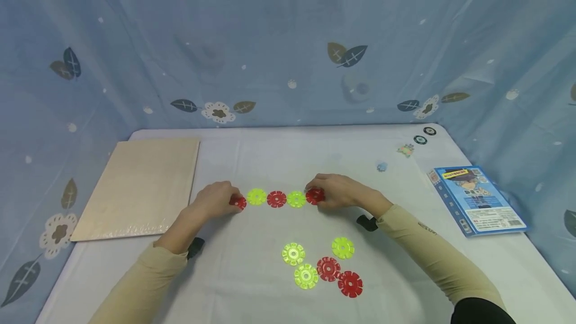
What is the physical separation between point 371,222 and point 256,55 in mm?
473

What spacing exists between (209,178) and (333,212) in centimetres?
32.7

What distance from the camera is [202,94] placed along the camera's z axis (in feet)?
1.79

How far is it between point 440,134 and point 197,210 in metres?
0.74

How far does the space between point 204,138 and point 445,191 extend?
67.5cm

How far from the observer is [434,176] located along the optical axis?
555 mm

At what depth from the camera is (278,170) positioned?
568 mm

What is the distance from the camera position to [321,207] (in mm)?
491

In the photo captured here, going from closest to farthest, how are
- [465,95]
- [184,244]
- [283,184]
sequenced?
[184,244] < [283,184] < [465,95]

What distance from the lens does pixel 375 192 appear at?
422 millimetres

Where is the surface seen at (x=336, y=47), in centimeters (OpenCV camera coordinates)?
(10.5, -27.1, 44.5)

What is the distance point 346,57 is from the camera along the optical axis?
46.2 cm

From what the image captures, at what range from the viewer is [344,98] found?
55.6 cm

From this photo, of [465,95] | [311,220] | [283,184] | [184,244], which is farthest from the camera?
[465,95]

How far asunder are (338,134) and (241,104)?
31.0 centimetres

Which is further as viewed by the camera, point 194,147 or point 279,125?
point 279,125

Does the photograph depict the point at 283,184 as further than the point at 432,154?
No

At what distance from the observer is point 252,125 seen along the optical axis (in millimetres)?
641

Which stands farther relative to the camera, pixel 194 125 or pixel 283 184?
pixel 194 125

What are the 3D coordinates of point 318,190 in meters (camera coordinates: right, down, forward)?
(0.078, 0.078, 0.528)

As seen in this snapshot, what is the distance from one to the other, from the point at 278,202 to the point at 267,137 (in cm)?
23.2

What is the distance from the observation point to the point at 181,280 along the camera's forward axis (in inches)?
16.06

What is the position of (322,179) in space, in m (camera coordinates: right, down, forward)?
(0.078, 0.043, 0.470)
